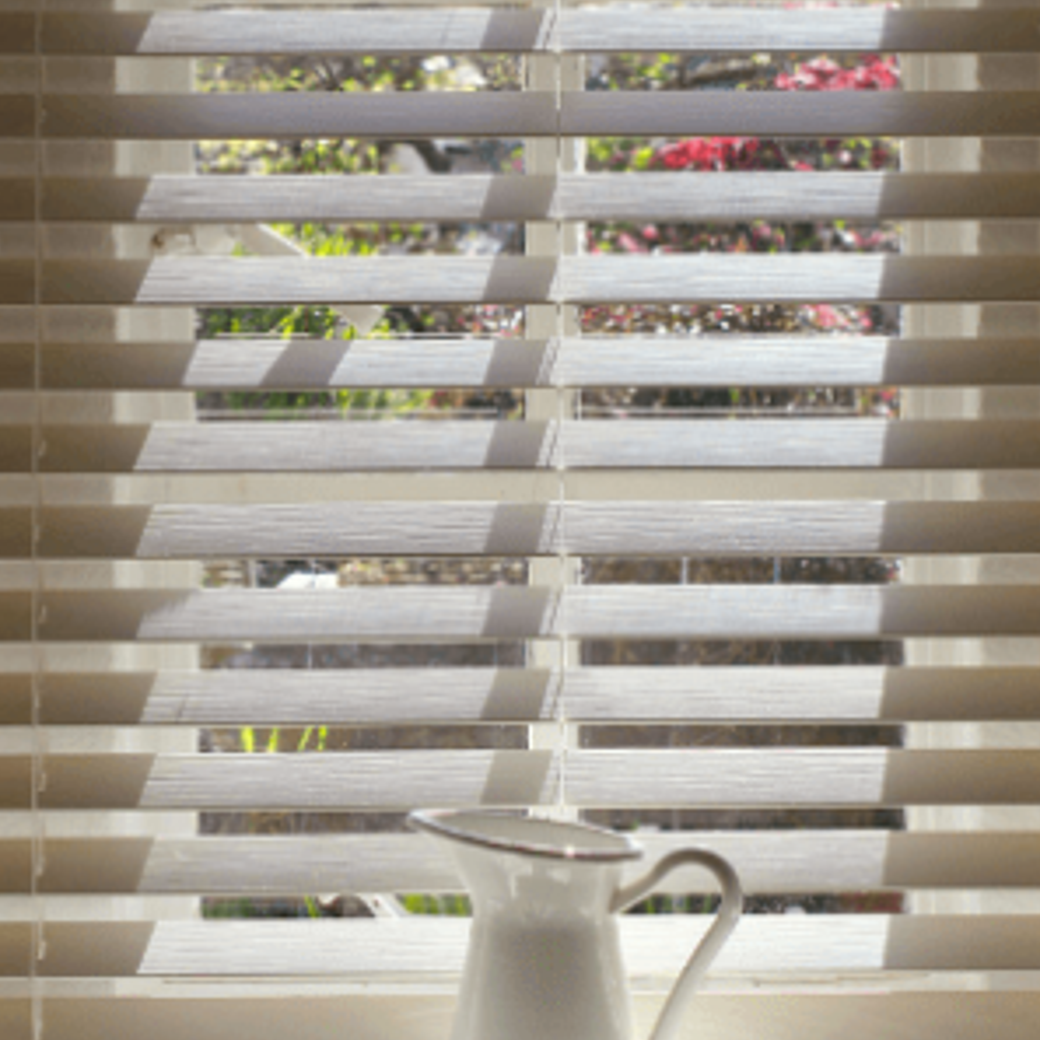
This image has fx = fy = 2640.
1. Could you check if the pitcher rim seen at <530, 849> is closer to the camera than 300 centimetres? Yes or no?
yes
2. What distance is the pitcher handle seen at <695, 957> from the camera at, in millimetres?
1304 millimetres
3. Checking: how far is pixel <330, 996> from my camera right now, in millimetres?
1394 millimetres
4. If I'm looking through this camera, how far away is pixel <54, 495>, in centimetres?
138.4 centimetres
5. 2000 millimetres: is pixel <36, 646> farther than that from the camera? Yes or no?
no
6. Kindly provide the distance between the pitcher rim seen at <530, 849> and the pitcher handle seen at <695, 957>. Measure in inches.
4.3 inches
